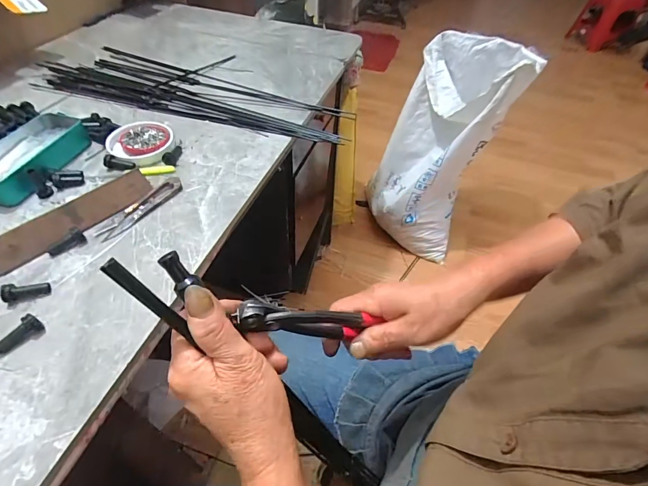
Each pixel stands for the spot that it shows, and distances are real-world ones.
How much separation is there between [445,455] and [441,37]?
1183 mm

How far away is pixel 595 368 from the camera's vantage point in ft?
0.631

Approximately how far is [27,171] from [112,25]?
61.9 cm

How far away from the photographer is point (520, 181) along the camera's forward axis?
196.2 centimetres

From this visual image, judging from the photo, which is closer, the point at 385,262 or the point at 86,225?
the point at 86,225

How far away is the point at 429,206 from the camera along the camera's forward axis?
51.91 inches

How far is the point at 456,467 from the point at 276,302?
38.72 inches

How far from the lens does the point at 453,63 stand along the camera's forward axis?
1148 mm

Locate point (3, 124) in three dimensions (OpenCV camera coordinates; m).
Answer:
(-0.482, -0.177, 0.544)

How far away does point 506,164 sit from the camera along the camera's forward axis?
2.038 meters

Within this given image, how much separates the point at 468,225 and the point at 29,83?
1486 millimetres

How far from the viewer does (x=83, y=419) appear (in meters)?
0.295

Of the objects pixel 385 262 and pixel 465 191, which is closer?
pixel 385 262

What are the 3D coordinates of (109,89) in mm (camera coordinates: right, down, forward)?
(-378, -271, 640)

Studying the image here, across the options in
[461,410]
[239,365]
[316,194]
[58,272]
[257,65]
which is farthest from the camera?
[316,194]

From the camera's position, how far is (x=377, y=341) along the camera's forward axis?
0.301m

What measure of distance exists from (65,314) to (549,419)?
41.3cm

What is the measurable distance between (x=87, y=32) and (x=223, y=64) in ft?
1.180

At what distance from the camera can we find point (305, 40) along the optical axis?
0.837 m

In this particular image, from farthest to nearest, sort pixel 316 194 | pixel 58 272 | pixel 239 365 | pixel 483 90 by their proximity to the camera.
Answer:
1. pixel 316 194
2. pixel 483 90
3. pixel 58 272
4. pixel 239 365

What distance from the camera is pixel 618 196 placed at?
32.8 centimetres

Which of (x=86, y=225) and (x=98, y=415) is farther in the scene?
(x=86, y=225)

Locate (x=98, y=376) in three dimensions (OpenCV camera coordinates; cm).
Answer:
(-19.7, 11.7, 31.7)
